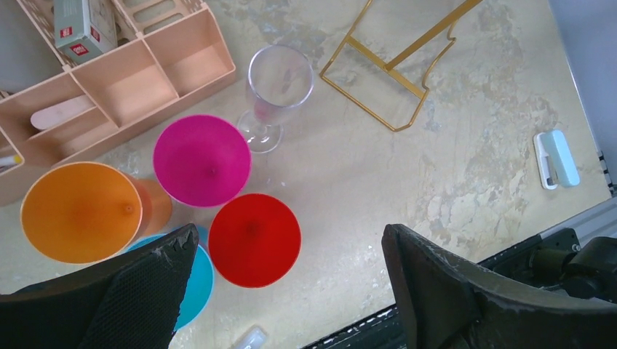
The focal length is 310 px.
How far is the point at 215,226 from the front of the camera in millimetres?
276

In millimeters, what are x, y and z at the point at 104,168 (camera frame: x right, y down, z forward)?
(-174, -8, 258)

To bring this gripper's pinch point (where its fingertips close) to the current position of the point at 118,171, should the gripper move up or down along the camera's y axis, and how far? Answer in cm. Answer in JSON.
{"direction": "up", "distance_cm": 2.9}

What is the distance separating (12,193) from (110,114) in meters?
0.136

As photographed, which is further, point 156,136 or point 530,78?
point 530,78

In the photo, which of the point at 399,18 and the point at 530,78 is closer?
the point at 399,18

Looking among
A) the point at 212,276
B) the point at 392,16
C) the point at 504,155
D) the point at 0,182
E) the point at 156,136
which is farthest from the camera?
the point at 504,155

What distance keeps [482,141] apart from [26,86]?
638 millimetres

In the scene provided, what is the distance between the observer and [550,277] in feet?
1.642

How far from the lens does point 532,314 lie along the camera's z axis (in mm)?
58

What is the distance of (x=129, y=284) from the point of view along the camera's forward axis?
0.092 m

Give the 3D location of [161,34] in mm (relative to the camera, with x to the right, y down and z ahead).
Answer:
(-173, -163, 354)

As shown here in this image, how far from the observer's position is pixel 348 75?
0.496 metres

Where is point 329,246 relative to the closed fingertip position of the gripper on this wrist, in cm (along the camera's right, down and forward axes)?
(3.3, 7.7, 31.9)

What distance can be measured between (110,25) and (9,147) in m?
0.187

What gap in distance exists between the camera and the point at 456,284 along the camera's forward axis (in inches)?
3.41

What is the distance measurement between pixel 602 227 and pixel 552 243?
0.450 ft

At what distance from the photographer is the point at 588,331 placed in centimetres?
4.8

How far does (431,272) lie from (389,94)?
0.448 meters

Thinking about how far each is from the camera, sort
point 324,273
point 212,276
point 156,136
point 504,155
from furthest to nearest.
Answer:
point 504,155 > point 324,273 > point 156,136 > point 212,276

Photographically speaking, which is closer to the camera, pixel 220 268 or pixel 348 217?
pixel 220 268

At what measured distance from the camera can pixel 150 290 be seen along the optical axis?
105mm

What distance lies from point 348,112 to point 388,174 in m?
0.118

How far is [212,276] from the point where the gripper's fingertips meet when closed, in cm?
15.7

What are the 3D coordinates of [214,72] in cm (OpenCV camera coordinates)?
(-13.9, -14.8, 43.9)

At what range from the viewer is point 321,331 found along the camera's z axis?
0.454 meters

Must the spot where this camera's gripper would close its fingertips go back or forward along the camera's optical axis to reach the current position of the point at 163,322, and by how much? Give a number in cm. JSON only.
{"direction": "back", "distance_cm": 3.5}
